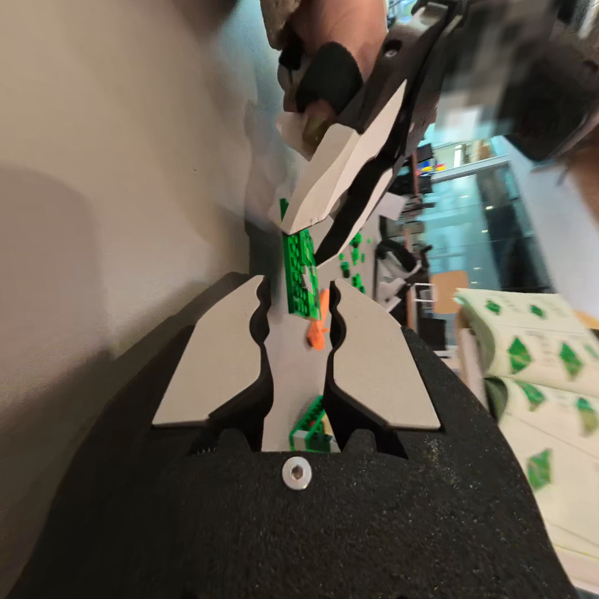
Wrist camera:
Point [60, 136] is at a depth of 3.1 inches.
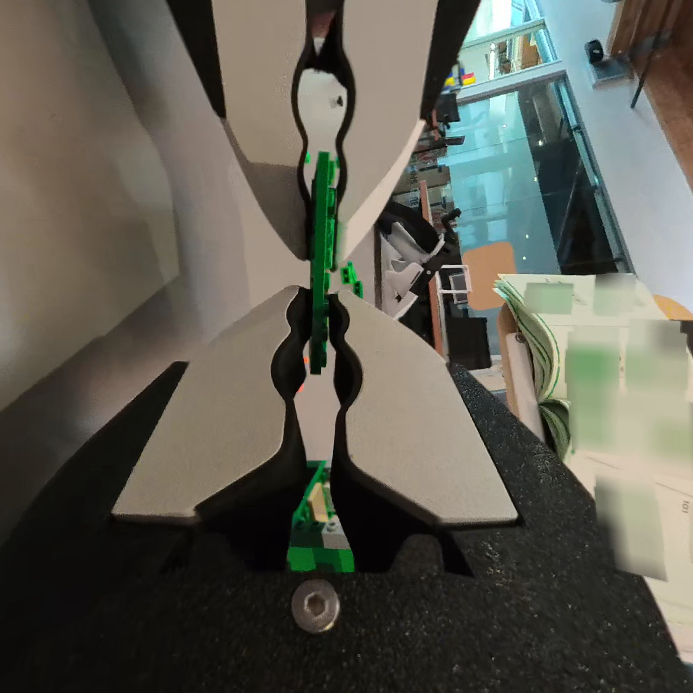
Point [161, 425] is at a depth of 3.0 inches.
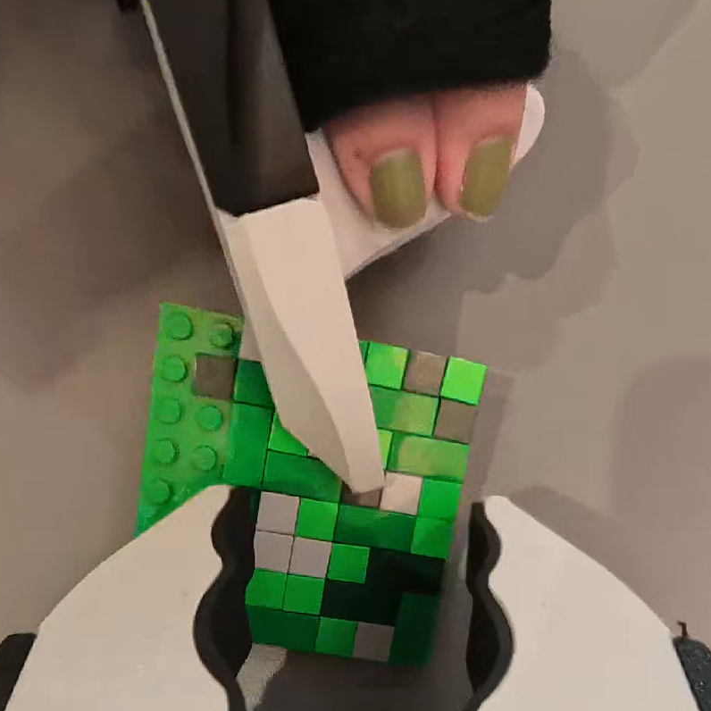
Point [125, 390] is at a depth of 7.2 inches.
